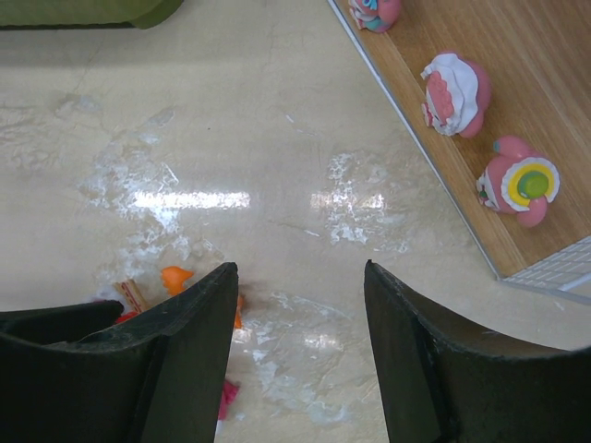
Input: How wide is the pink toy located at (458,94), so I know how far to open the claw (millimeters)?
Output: ~39 mm
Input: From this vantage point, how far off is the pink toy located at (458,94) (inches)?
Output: ~8.7 in
